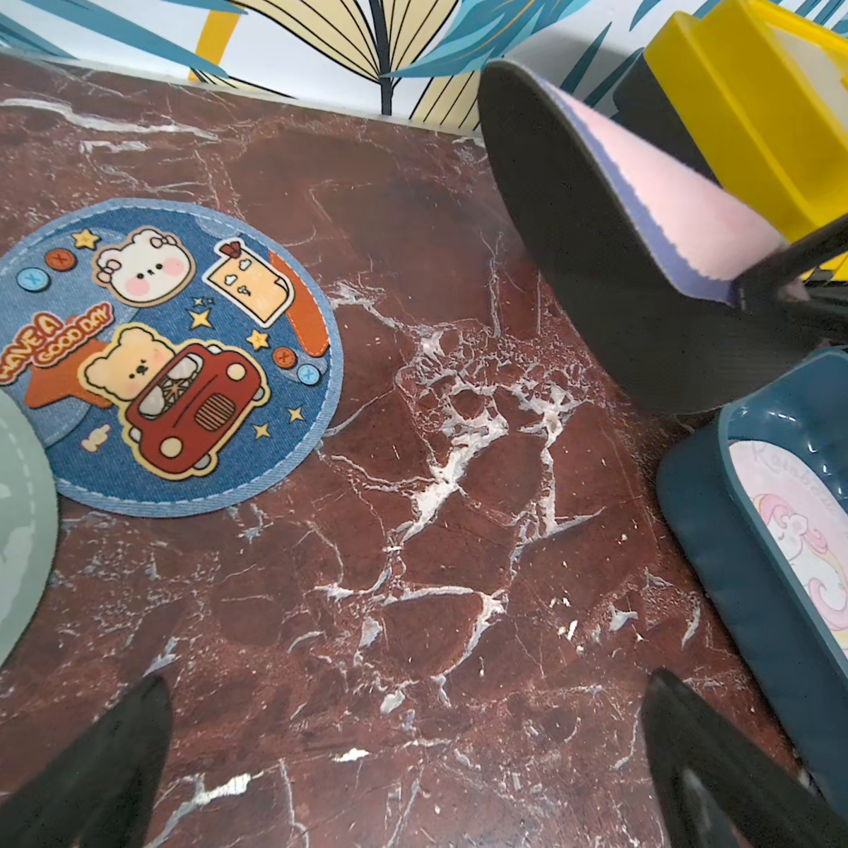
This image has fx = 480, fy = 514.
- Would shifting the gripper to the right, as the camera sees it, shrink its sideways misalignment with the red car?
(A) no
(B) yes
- (A) no
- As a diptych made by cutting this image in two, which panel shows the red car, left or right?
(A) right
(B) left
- (B) left
